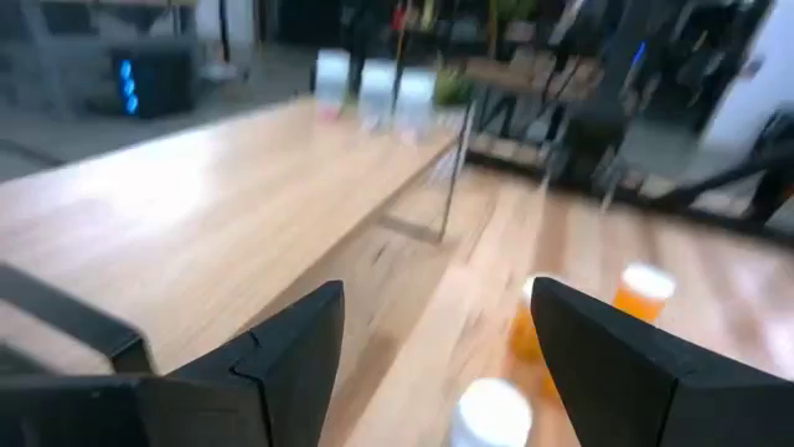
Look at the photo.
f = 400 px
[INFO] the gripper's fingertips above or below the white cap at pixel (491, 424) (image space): above
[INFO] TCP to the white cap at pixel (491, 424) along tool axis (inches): 3
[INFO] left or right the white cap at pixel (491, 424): right
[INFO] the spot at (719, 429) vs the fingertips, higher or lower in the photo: lower
